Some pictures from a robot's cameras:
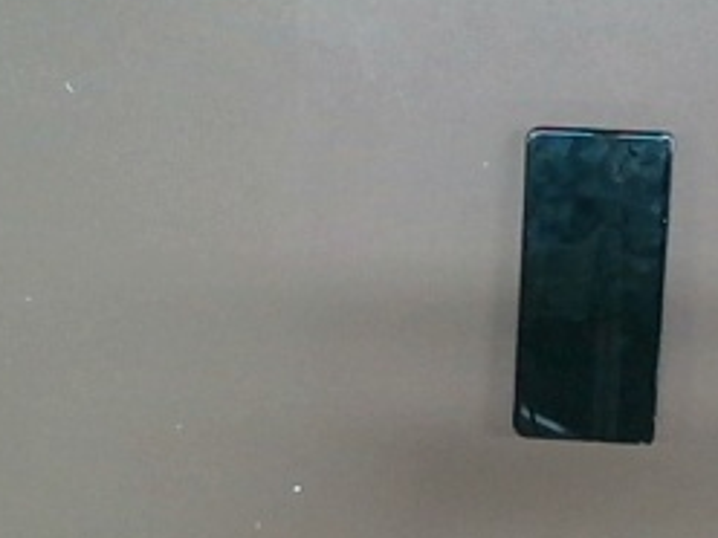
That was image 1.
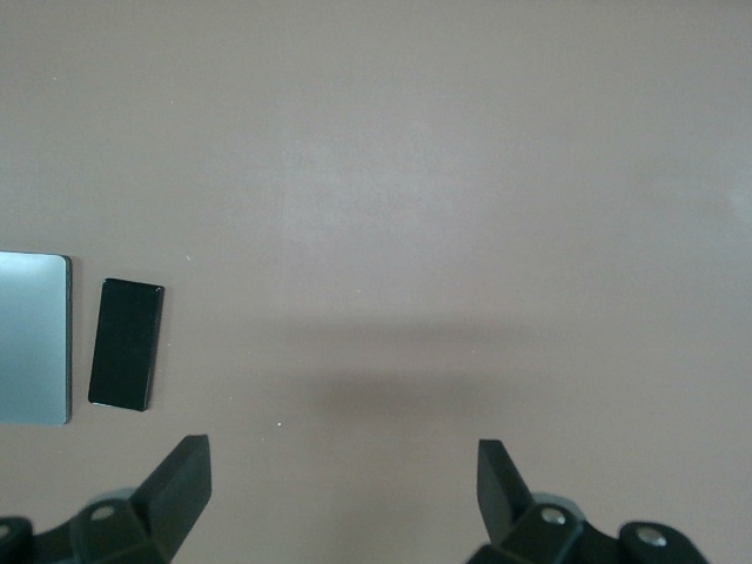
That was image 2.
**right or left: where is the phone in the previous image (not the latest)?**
right

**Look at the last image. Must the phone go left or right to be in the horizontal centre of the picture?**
right

